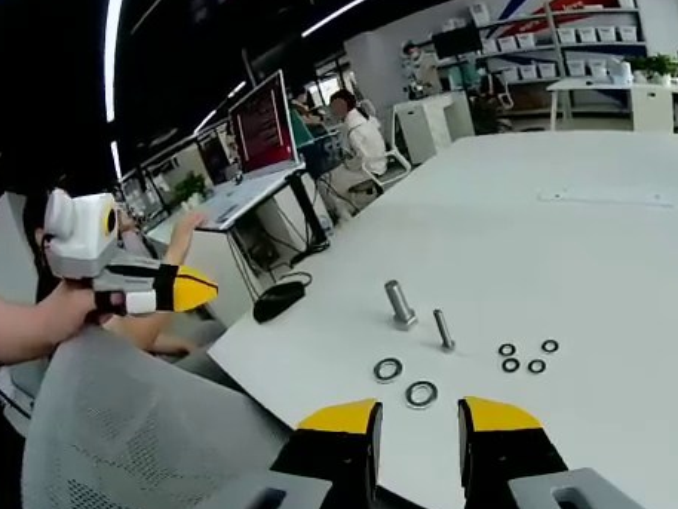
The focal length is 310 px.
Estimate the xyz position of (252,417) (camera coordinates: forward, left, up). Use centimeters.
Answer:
(36.8, 12.6, -21.5)

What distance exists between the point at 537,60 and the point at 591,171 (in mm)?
5897

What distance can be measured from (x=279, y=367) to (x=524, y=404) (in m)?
0.33

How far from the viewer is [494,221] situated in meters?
0.54

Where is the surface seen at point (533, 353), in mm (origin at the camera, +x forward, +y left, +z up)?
(274, -205, -109)

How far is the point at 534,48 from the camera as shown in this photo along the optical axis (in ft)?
13.39

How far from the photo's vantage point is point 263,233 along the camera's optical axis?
2.68 meters

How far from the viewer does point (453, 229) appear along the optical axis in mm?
572

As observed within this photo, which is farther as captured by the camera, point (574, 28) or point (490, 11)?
point (490, 11)

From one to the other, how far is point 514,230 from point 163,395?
0.58 metres

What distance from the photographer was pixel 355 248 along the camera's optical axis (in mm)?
666

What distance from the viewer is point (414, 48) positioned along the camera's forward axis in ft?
16.27

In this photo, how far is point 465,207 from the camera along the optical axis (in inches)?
25.05

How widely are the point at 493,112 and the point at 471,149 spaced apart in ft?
12.45

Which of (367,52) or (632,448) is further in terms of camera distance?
(367,52)

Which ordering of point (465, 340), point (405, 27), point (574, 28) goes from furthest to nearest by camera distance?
point (405, 27) > point (574, 28) > point (465, 340)

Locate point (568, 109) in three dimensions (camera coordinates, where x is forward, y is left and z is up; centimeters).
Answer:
(369.0, -365.0, 251.7)

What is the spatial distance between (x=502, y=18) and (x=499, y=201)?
21.305 feet

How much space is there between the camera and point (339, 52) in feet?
19.95

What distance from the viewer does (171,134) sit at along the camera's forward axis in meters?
5.36

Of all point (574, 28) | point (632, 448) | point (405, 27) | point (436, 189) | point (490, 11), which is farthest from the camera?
point (405, 27)

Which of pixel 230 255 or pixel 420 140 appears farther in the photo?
pixel 420 140

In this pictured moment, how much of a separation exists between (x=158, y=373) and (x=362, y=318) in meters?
0.30
